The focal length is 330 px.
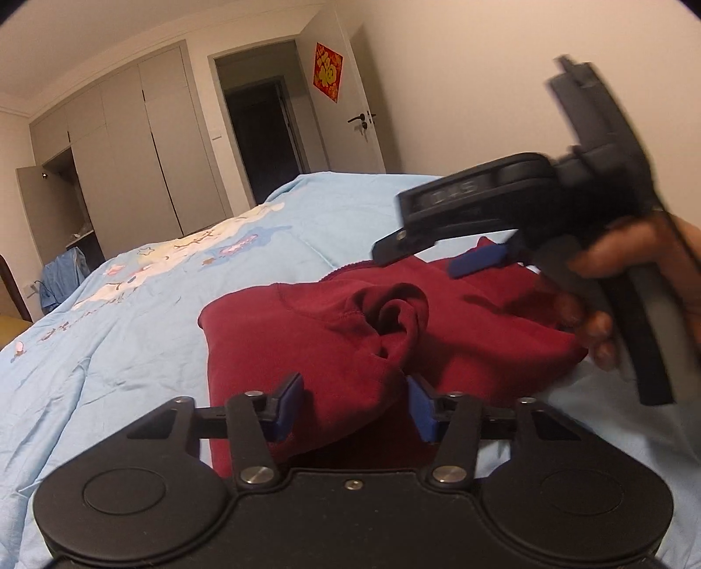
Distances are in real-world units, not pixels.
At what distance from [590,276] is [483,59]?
71.58 inches

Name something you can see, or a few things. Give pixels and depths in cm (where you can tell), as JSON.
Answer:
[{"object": "wardrobe", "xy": [131, 153], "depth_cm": 216.6}, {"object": "dark red small garment", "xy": [306, 332]}, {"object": "dark doorway", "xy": [263, 135], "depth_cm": 382.6}, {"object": "door", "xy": [350, 109], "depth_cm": 214.0}, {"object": "light blue bedspread", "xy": [131, 332], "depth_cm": 48.3}]

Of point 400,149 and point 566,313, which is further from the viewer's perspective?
point 400,149

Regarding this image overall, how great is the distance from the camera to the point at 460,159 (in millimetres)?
1890

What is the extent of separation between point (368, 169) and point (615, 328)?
2404 mm

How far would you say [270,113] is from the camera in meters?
3.759

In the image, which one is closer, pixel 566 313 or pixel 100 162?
pixel 566 313

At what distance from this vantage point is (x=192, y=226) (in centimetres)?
260.1

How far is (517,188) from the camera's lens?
4.79 inches

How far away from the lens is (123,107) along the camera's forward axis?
1.979 meters

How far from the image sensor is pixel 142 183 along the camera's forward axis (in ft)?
7.527

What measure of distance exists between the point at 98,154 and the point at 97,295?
7.049ft

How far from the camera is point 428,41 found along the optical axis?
1551mm

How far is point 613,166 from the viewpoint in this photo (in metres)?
0.099

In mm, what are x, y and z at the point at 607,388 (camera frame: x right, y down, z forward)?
(173, 61, 172)

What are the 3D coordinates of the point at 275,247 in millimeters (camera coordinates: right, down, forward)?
(-175, -114, 674)

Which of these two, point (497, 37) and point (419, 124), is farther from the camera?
point (419, 124)

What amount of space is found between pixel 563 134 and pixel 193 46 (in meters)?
3.019
